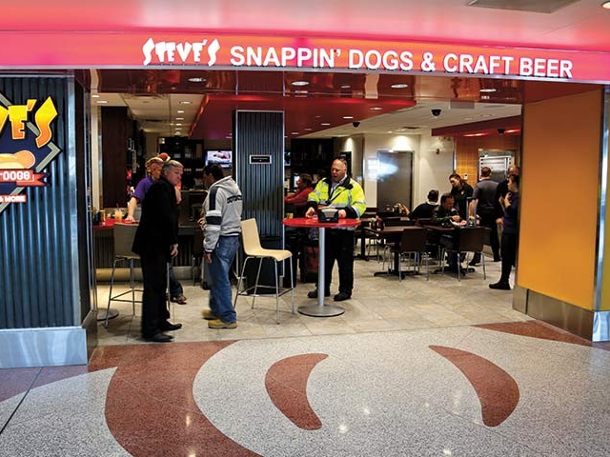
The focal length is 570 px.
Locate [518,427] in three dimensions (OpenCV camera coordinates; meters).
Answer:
(1.31, 1.23, 3.58)

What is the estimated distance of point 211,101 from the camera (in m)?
7.22

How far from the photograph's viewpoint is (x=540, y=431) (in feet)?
11.6

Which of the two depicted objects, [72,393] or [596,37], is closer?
[72,393]

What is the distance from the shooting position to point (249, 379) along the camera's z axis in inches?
168

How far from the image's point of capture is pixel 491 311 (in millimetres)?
6480

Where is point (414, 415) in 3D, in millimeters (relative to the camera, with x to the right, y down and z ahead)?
(700, 1205, 3718)

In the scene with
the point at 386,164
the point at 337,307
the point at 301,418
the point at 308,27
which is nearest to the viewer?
the point at 301,418

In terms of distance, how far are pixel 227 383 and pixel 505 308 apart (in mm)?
3747

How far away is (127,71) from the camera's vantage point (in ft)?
14.0

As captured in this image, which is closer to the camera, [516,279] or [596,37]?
[596,37]

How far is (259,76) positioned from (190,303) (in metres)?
3.09

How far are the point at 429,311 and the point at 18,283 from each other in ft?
13.7

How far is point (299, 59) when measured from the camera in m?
4.37

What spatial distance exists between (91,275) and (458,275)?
17.2ft

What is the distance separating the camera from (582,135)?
18.2 feet

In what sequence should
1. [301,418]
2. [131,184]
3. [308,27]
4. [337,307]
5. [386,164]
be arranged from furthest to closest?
[386,164] > [131,184] > [337,307] > [308,27] > [301,418]

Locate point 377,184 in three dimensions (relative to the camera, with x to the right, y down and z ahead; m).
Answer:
(2.06, -1.26, 16.37)

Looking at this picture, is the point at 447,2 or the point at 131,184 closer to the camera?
the point at 447,2

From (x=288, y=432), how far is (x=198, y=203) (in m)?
5.62

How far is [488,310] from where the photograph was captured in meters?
6.52

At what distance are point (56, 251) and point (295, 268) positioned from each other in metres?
3.44

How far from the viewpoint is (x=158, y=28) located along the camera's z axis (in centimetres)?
432
